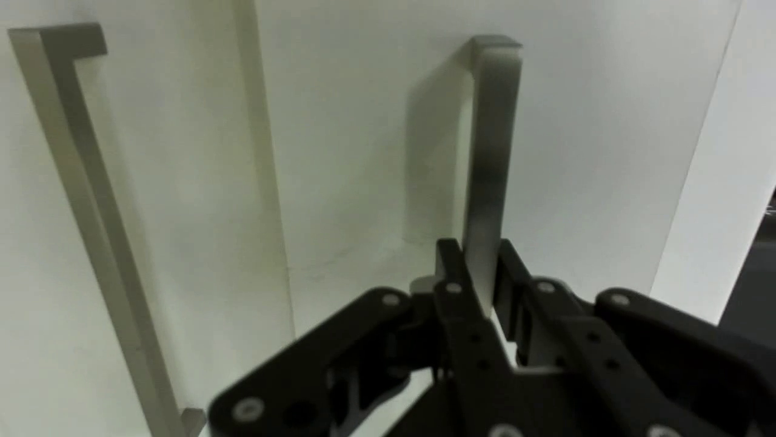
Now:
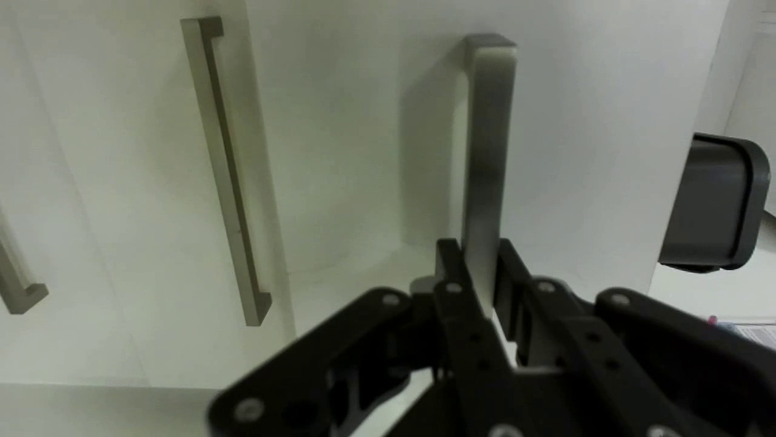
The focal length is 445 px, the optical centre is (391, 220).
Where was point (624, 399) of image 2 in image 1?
on the gripper
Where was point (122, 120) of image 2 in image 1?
out of view
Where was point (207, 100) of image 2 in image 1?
[74, 153]
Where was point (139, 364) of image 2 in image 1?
out of view
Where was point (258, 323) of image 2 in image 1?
out of view
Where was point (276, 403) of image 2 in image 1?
on the gripper
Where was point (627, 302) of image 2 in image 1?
on the gripper
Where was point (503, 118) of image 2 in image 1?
moved
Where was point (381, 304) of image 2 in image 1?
on the gripper
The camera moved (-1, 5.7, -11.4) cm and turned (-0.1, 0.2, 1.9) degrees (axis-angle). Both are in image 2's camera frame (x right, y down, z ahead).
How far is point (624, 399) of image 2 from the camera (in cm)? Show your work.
Same point in image 1: it moves with the camera, so can't triangulate
Depth by eye ~ 7.7 cm
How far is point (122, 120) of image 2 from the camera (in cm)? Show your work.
Same point in image 1: out of view, so can't triangulate
Depth by eye ~ 34.3 cm
